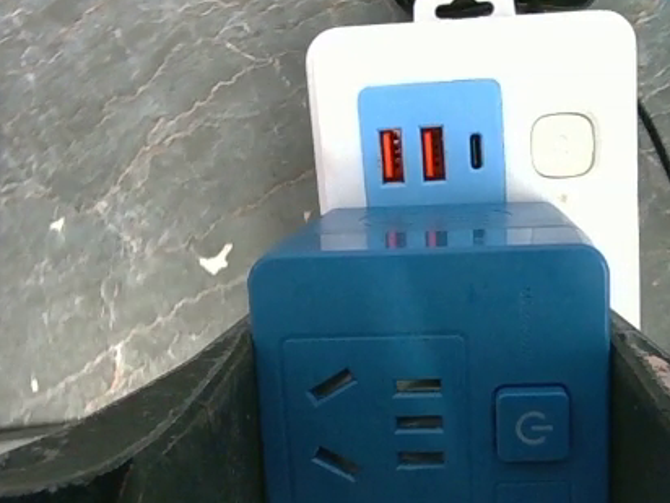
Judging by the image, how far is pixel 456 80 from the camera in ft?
0.533

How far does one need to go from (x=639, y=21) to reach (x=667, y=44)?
0.52 inches

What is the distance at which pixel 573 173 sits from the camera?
6.44 inches

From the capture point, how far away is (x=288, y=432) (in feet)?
0.397

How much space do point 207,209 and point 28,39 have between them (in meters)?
0.069

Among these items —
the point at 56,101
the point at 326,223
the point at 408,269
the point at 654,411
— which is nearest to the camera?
the point at 654,411

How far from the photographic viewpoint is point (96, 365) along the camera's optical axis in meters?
0.226

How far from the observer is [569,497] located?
4.48 inches

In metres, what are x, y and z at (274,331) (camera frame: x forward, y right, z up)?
(0.119, -0.009, -0.013)

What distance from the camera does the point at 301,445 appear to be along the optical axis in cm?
12.1

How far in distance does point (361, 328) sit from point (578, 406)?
38mm

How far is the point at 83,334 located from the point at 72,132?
60mm

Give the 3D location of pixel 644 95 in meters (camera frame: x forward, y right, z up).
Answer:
(0.231, 0.108, 0.055)

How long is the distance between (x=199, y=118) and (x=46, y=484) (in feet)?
0.551

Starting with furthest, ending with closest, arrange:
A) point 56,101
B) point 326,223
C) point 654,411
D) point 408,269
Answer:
point 56,101 > point 326,223 > point 408,269 > point 654,411

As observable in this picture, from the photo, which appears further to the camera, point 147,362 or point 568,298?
point 147,362

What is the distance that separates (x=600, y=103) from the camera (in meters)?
0.160

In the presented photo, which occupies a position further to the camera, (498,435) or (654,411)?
(498,435)

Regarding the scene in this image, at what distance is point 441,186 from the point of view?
0.166 m

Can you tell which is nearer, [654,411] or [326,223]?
[654,411]

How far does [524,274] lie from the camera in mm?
109

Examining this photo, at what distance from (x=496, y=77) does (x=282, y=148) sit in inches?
3.29

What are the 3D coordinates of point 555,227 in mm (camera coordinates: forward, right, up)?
(126, 41, 4)
